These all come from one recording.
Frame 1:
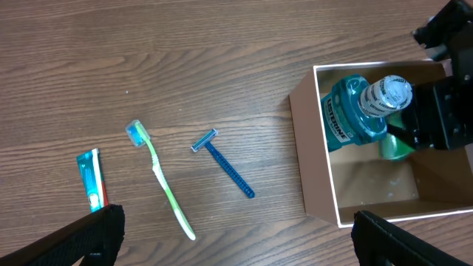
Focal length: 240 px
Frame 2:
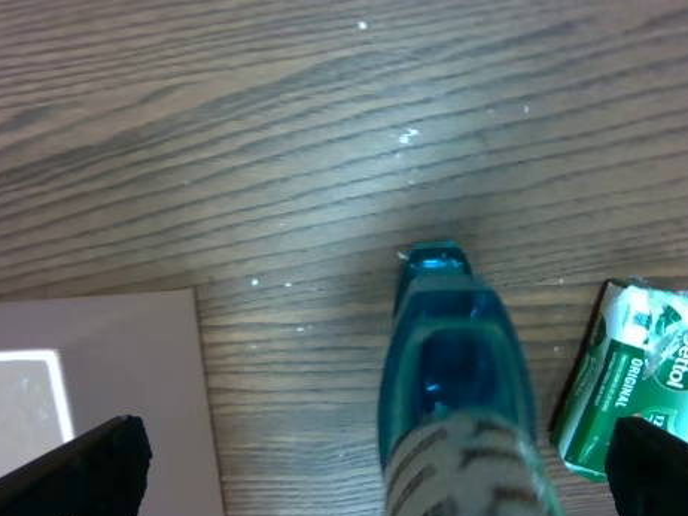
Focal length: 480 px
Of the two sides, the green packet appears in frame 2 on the right.
